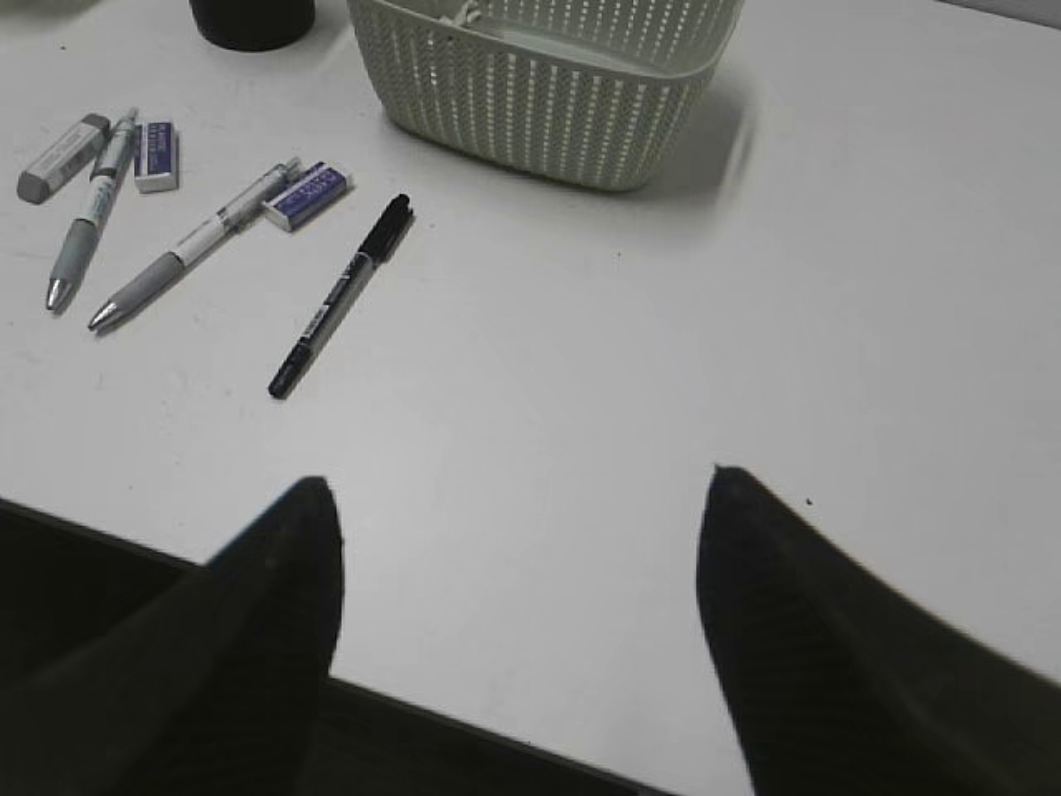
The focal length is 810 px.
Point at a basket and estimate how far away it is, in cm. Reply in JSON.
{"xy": [576, 90], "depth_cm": 39.9}
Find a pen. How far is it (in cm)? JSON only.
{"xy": [377, 247], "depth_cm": 41.9}
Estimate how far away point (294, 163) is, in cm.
45.3
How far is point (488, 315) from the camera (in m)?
0.408
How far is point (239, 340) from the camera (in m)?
0.390
